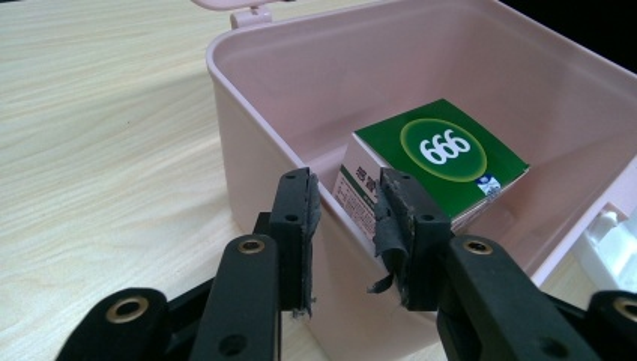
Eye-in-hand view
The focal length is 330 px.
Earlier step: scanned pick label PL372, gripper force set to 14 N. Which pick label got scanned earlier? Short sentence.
The scanned pick label was PL372.

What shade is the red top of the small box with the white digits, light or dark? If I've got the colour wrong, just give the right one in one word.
Green

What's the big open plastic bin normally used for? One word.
Storage

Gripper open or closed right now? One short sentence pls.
The gripper is open.

depth from camera for the carton near (443, 151)
Measure in cm.
19.3 cm

